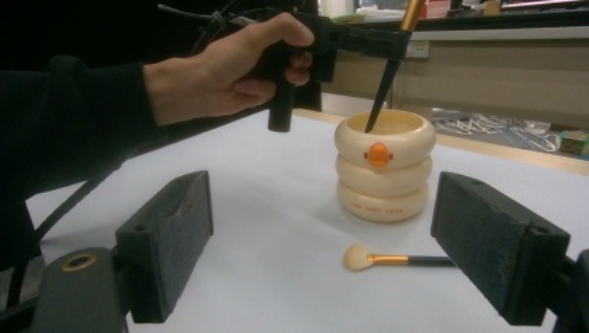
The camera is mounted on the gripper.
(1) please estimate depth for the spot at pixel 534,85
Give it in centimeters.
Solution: 142.6 cm from the camera.
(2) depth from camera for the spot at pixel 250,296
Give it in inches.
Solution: Depth: 10.0 in.
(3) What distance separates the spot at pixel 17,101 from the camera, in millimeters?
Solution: Around 232 mm.
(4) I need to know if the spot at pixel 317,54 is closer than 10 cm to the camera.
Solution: no
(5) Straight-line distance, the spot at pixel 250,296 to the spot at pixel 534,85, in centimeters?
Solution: Straight line: 174.0 cm.
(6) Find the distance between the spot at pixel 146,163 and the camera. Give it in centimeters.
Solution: It's roughly 53.0 cm from the lens.
